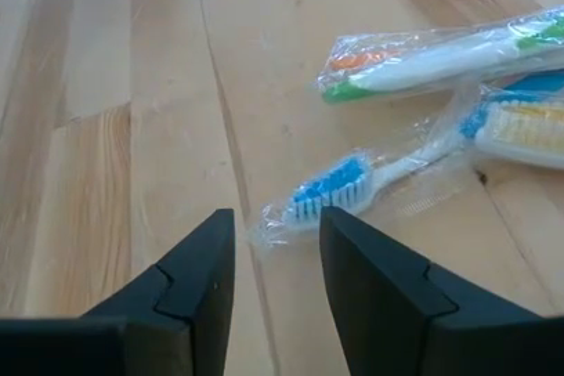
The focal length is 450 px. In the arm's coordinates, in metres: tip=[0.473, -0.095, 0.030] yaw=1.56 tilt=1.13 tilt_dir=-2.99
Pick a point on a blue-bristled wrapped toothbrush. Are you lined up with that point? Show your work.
Blue-bristled wrapped toothbrush: pixel (349, 187)
Going straight down, the gripper lands at: (313, 287)
Offset right in the image ≈ 0.017 m
Offset up in the image ≈ 0.026 m
Image right, in the arm's axes = (cos(yaw), sin(yaw)) = (cos(1.56), sin(1.56)) = (0.011, 1.000)
Image up, in the arm's axes = (-sin(yaw), cos(yaw)) = (-1.000, 0.011)
Move = offset right * image right + offset up * image up = 0.017 * (0.011, 1.000) + 0.026 * (-1.000, 0.011) = (-0.026, 0.017) m
Goal = tip + move = (0.473, -0.095) + (-0.026, 0.017) = (0.447, -0.078) m
Distance to move = sqrt((-0.026)^2 + 0.017^2) = 0.031 m
Lined up (within 0.02 m)? 0.031 >= 0.02, so no
